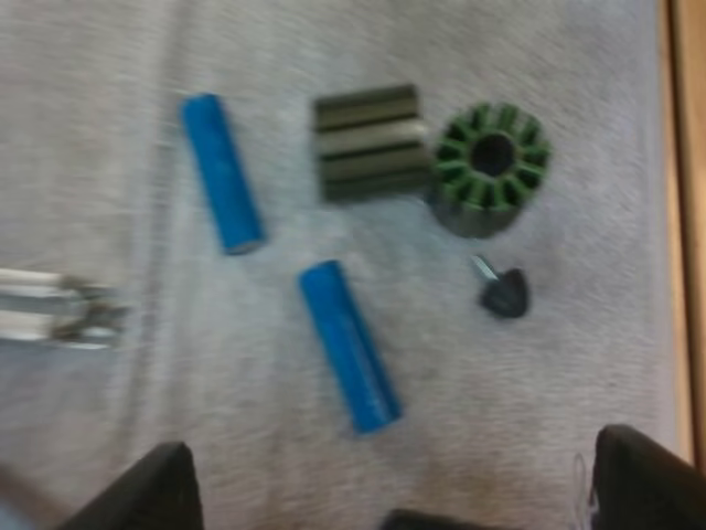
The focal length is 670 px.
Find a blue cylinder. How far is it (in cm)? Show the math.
Pixel: (364, 381)
Edges: (315, 267), (382, 428)
Size in pixels = sqrt((382 - 315)^2 + (428 - 267)^2) = 174 px
Actual size: about 6.3 cm
Distance = focal length * actual size / size in pixels = 670 * 6.3 / 174 = 24.3 cm
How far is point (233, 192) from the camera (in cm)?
26.0
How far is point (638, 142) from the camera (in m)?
0.272
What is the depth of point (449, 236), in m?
0.266
